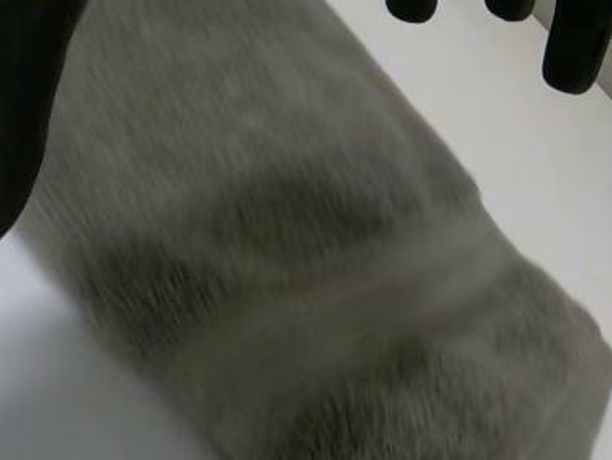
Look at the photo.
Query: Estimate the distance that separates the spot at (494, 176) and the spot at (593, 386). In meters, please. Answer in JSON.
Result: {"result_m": 0.141}
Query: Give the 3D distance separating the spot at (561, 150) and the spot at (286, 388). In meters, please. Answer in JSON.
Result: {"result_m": 0.349}
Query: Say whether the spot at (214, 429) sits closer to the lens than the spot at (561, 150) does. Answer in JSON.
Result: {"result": true}
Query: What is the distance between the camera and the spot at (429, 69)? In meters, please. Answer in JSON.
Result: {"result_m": 0.428}
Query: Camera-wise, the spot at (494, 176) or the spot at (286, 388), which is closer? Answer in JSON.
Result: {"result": "spot at (286, 388)"}
